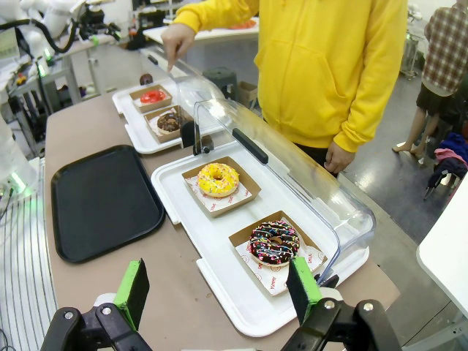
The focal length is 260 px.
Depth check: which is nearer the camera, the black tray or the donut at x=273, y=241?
the donut
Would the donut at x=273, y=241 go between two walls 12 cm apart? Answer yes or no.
yes
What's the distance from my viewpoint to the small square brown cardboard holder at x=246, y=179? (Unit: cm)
60.6 cm
